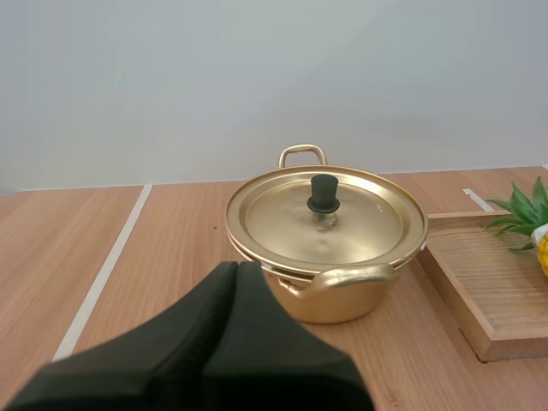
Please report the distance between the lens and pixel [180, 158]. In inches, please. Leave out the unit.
18.3
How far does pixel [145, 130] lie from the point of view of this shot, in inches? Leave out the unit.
17.3
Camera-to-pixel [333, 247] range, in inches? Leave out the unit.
9.8
